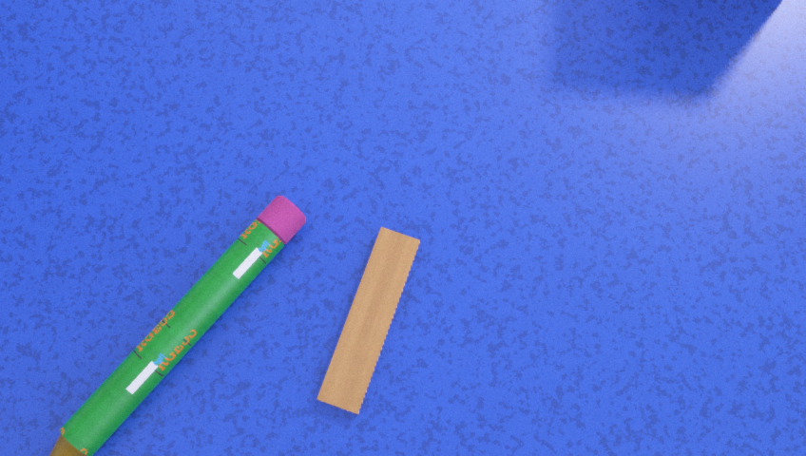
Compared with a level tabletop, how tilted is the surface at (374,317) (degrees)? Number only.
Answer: 0
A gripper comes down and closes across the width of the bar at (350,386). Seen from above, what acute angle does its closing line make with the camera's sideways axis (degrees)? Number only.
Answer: 16
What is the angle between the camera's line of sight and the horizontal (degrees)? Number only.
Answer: 75
